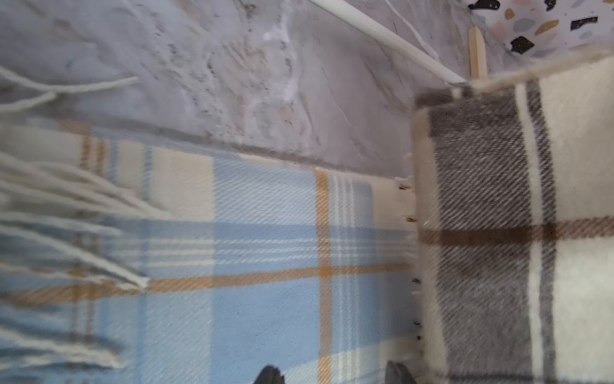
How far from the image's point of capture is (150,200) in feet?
0.569

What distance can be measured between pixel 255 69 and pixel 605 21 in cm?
66.0

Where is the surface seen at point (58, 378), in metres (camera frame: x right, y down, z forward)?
(-0.105, 0.075, 0.137)

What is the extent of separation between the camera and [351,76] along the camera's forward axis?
0.285 metres

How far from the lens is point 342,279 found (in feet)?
0.765

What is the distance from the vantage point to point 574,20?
1.669 ft

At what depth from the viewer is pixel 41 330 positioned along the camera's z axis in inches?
5.45

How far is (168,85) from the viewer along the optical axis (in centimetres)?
19.7

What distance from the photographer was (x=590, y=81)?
14.4 cm

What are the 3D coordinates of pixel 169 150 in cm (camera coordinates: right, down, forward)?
(-7.8, -2.2, 18.6)

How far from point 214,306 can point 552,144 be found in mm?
204

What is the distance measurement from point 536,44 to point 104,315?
2.501 ft

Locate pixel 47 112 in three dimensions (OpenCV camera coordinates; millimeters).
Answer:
(-126, -36, 165)

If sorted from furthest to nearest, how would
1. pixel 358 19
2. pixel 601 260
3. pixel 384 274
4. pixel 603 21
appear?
pixel 603 21 > pixel 358 19 > pixel 384 274 > pixel 601 260

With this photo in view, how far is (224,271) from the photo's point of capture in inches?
7.27

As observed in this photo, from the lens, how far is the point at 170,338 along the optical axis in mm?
163

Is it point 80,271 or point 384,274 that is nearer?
point 80,271

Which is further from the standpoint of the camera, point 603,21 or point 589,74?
point 603,21

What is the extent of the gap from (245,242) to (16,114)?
0.122 metres

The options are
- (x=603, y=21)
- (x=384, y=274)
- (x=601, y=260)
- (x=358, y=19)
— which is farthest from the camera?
(x=603, y=21)

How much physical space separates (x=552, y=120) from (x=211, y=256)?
0.202m

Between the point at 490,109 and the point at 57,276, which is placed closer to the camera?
the point at 57,276

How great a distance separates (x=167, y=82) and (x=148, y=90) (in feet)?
0.040
